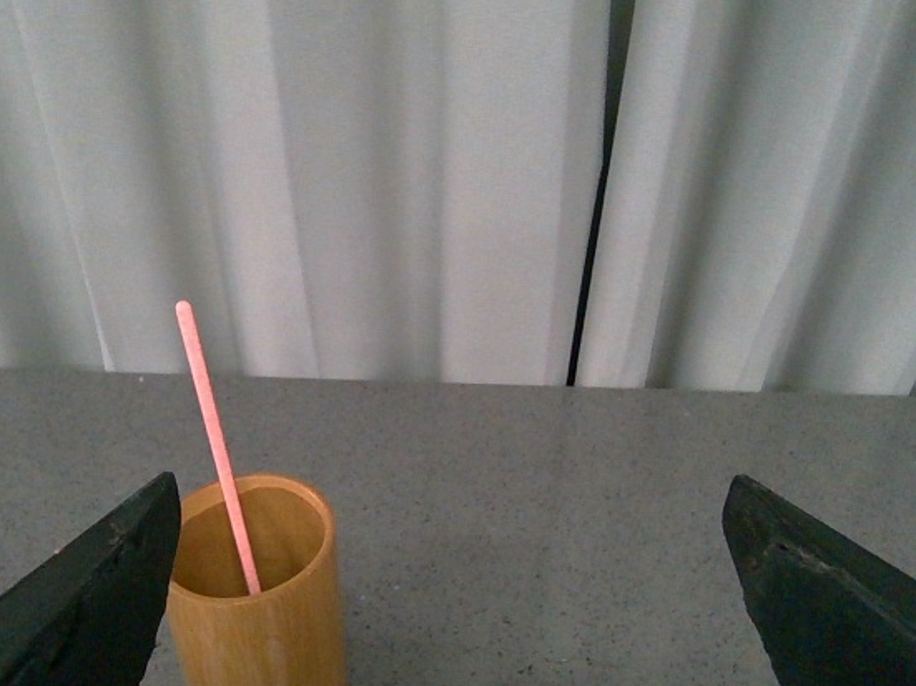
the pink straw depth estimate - 31 cm
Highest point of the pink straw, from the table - 21 cm
